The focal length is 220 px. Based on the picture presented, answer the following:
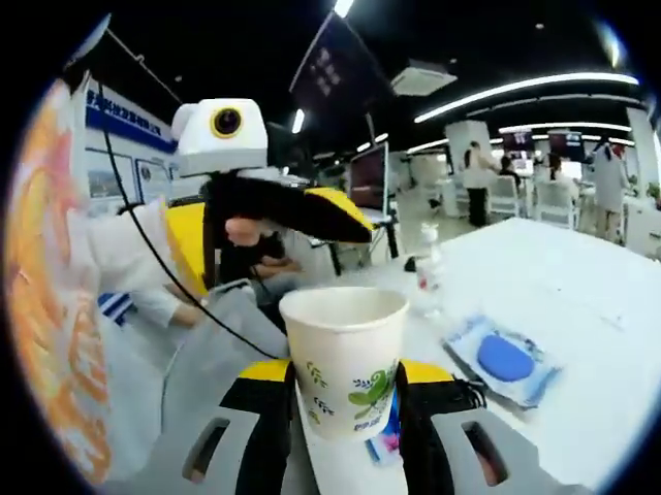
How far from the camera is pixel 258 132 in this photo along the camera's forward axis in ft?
0.477

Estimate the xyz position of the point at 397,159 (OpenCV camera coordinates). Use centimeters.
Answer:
(129.8, -230.5, 463.2)

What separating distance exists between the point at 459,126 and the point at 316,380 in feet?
18.169

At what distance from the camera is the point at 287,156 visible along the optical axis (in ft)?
5.141

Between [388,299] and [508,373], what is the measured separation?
27.3 cm

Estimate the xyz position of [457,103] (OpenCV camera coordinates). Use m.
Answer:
(2.268, -3.037, 3.050)

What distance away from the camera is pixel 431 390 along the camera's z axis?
0.232 feet

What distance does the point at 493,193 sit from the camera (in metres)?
2.324

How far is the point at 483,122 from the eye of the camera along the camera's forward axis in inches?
136.19

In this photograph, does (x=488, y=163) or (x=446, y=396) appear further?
(x=488, y=163)

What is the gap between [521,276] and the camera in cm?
42.8

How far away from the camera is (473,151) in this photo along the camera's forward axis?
8.210ft

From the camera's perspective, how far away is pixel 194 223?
0.074m

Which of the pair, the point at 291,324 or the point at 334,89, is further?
the point at 334,89

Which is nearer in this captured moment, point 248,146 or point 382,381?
point 382,381

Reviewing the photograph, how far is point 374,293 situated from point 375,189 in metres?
0.629

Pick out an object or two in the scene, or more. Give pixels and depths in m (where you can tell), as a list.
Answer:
- white table (578, 289)
- colourful wrapper (387, 433): 0.192 m
- white paper cup (346, 361): 0.076 m
- clear bottle (429, 270)

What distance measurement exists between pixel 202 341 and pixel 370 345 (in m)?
0.300
